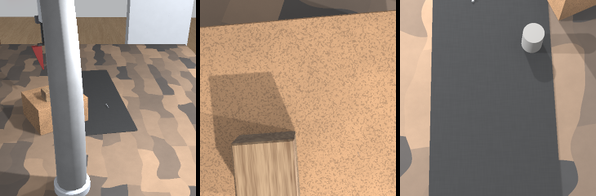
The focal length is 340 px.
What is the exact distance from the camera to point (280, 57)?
23.0cm

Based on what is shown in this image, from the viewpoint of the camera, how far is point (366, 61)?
0.230 m

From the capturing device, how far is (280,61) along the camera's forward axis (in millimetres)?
230

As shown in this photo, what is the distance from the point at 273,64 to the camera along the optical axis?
231 mm

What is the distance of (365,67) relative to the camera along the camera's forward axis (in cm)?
23.0

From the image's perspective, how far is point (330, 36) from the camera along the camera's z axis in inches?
9.01
